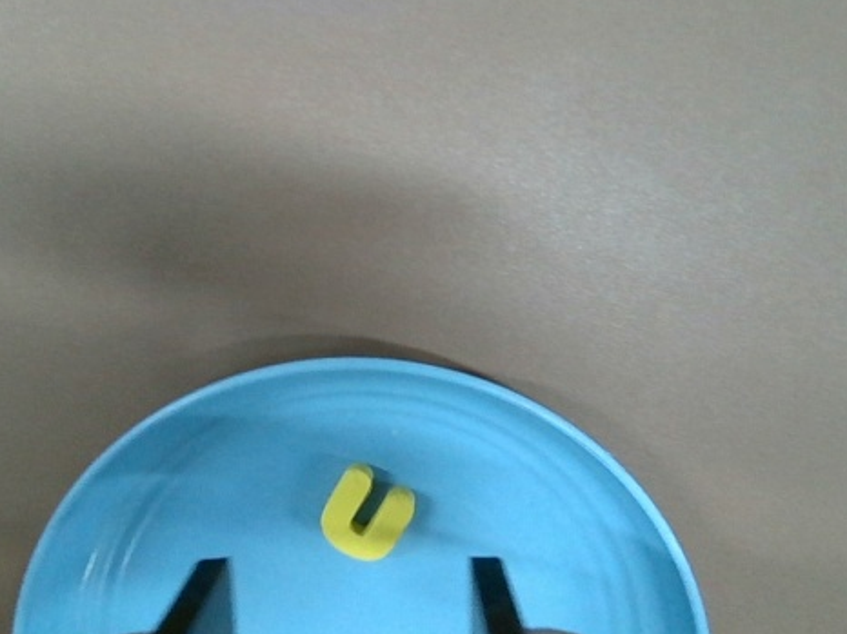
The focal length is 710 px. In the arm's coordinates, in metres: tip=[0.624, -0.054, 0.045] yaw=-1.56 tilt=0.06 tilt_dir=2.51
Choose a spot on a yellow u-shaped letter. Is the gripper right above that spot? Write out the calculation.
Yellow u-shaped letter: pixel (366, 544)
Where the gripper would land: (360, 529)
Offset right in the picture ≈ 0.001 m
Offset up in the picture ≈ -0.005 m
Picture right, in the arm's axes = (cos(yaw), sin(yaw)) = (cos(-1.56), sin(-1.56)) = (0.011, -1.000)
Picture up, in the arm's axes = (-sin(yaw), cos(yaw)) = (1.000, 0.011)
Move = offset right × picture right + offset up × picture up = 0.001 × (0.011, -1.000) + (-0.005) × (1.000, 0.011) = (-0.005, -0.001) m
Target = tip + move = (0.624, -0.054) + (-0.005, -0.001) = (0.619, -0.055) m
Length of the move = √((-0.005)² + (-0.001)²) = 0.005 m
Lined up (within 0.02 m)? 0.005 < 0.02, so yes
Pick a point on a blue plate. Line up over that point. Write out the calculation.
Blue plate: pixel (175, 509)
Where the gripper would land: (360, 529)
Offset right in the picture ≈ -0.055 m
Offset up in the picture ≈ 0.002 m
Picture right, in the arm's axes = (cos(yaw), sin(yaw)) = (cos(-1.56), sin(-1.56)) = (0.011, -1.000)
Picture up, in the arm's axes = (-sin(yaw), cos(yaw)) = (1.000, 0.011)
Move = offset right × picture right + offset up × picture up = -0.055 × (0.011, -1.000) + 0.002 × (1.000, 0.011) = (0.001, 0.055) m
Target = tip + move = (0.624, -0.054) + (0.001, 0.055) = (0.625, 0.001) m
Length of the move = √(0.001² + 0.055²) = 0.055 m
Lined up already (within 0.02 m)? 0.055 ≥ 0.02, so no
